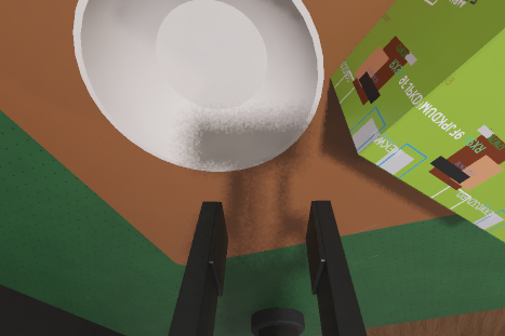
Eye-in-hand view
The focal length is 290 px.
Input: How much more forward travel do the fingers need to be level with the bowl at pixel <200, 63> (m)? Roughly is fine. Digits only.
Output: 0.11
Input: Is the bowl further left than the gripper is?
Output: yes
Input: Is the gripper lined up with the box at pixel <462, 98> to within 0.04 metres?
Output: no
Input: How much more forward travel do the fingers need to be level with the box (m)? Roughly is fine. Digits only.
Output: 0.03
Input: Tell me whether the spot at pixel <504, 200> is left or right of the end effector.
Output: right
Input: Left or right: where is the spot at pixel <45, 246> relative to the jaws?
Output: left
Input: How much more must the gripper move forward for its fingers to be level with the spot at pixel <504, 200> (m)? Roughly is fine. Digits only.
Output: 0.04
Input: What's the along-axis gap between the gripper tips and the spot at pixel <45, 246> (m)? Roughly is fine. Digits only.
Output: 0.12
